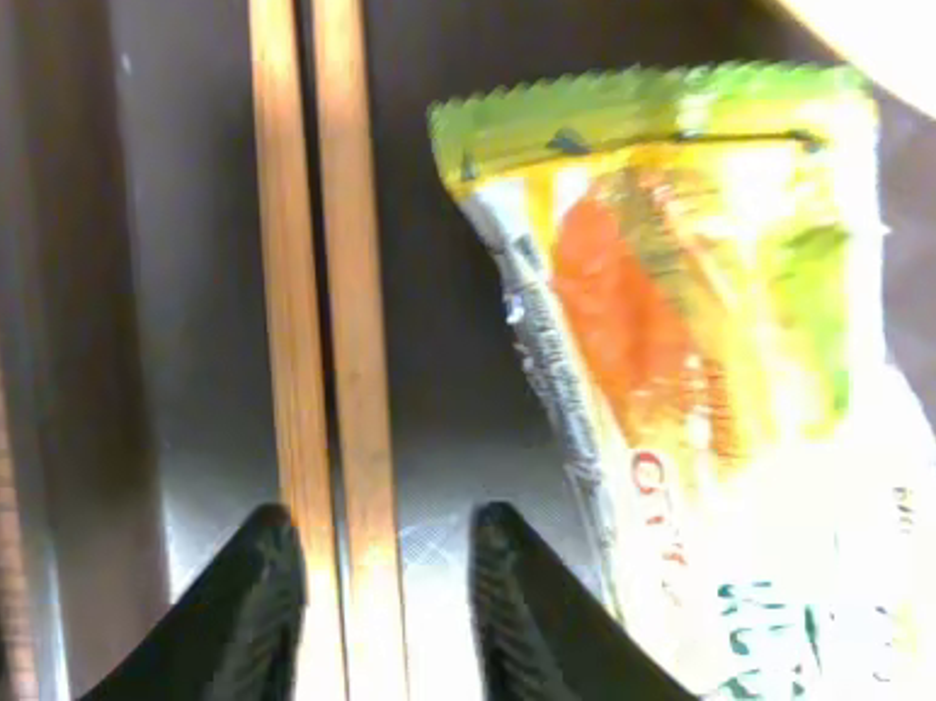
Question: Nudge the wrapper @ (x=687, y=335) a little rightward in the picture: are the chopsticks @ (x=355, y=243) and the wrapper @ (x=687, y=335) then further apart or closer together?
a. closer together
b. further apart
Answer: b

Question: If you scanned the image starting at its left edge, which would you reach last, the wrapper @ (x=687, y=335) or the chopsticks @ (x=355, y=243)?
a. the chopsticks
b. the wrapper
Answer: b

